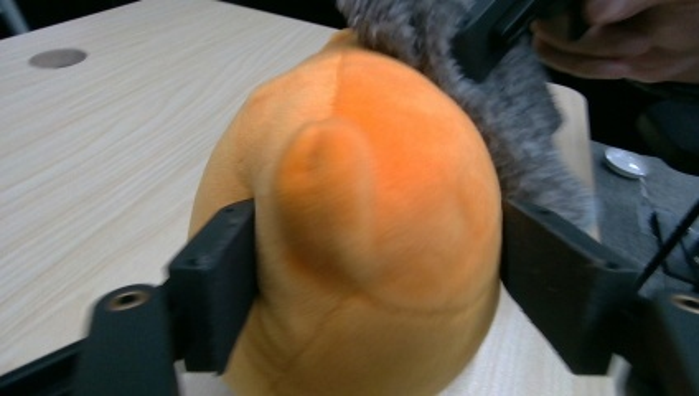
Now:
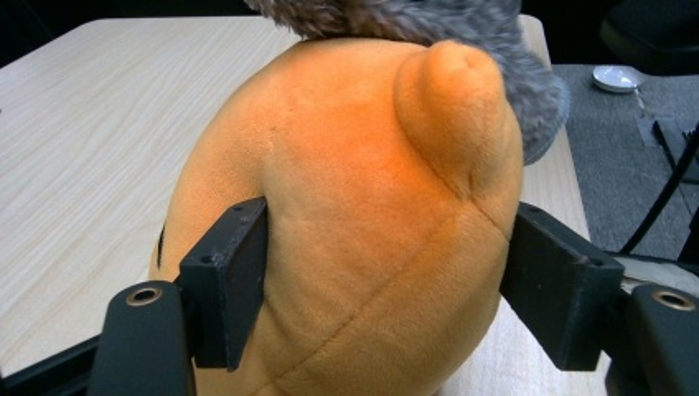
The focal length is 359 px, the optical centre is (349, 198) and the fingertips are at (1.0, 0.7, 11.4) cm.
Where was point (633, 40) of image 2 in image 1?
[665, 136]
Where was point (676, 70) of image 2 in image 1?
[695, 170]
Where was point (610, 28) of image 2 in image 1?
[648, 122]
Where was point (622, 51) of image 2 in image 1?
[654, 144]
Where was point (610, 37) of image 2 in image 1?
[646, 129]
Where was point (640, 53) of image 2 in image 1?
[667, 148]
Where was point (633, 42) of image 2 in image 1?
[664, 138]
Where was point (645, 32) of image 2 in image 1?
[678, 132]
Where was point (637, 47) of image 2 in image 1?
[665, 142]
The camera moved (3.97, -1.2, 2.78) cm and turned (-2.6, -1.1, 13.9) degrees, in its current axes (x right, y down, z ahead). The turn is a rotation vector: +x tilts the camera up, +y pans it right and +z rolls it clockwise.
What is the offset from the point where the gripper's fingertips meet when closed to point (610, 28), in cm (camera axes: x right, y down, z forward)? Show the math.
In image 1: (648, 122)
Lens distortion: small
Corrected for the turn = (648, 122) rotated by (2.6, 1.1, -13.9) degrees = (635, 31)
Shift in x = 635 - 610 = 25 px
Pixels from centre = 635 - 349 = 286 px
Depth = (focal length * move right - pixels from centre * move ahead) / shift = (359 * 3.97 - 286 * 2.78) / 25 = (1425.23 - 795.08) / 25 = 630.15 / 25 = 25.2 cm
Right of the camera: about 18.6 cm
Down from the camera: about -12.0 cm
From the fingertips = (right, down, depth) - fingertips = (18.6, -12.0, 25.2) - (1.0, 0.7, 11.4) = (17.6, -12.7, 13.8) cm
Between the fingers? no
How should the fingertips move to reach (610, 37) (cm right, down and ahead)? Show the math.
In image 1: (646, 129)
Lens distortion: small
Corrected for the turn = (646, 129) rotated by (2.6, 1.1, -13.9) degrees = (634, 38)
Shift in x = 634 - 610 = 24 px
Pixels from centre = 634 - 349 = 285 px
Depth = (focal length * move right - pixels from centre * move ahead) / shift = (359 * 3.97 - 285 * 2.78) / 24 = (1425.23 - 792.3) / 24 = 632.93 / 24 = 26.4 cm
Right of the camera: about 19.5 cm
Down from the camera: about -12.0 cm
From the fingertips = (right, down, depth) - fingertips = (19.5, -12.0, 26.4) - (1.0, 0.7, 11.4) = (18.5, -12.7, 15.0) cm
Between the fingers? no
